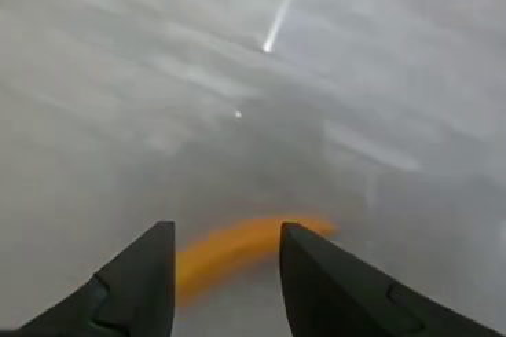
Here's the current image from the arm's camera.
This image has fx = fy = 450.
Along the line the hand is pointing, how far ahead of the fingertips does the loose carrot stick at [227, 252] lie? 2.5 centimetres
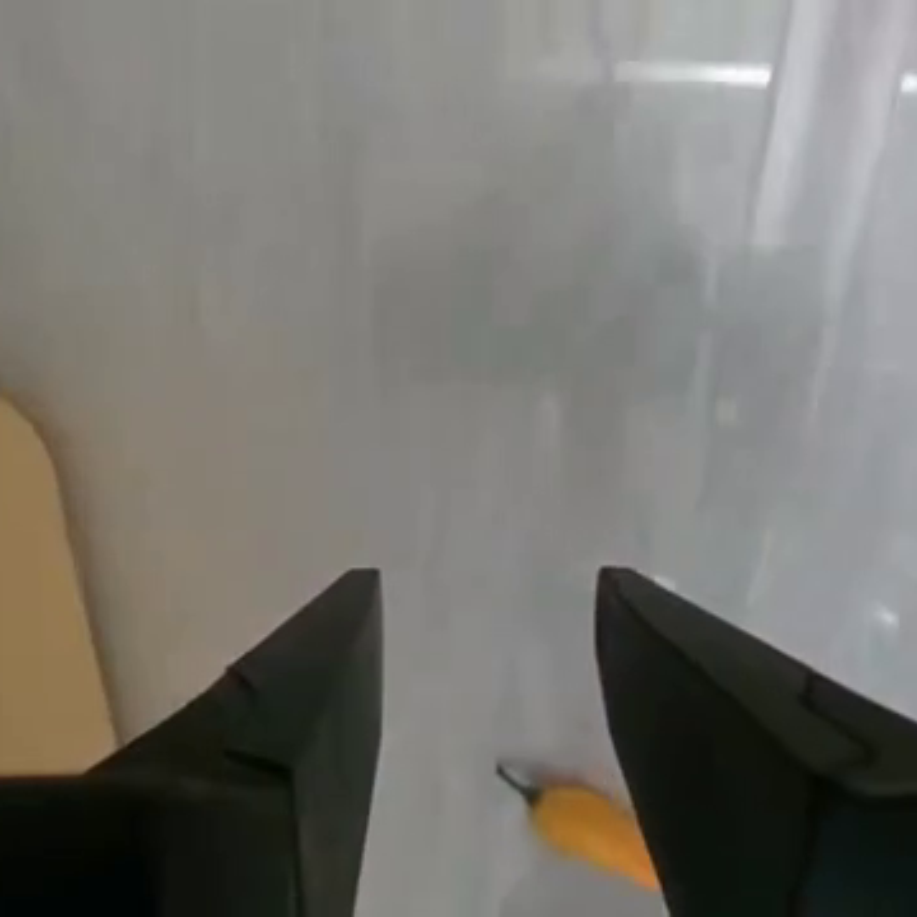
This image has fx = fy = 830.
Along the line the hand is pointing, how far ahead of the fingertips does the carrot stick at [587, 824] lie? 8.4 centimetres
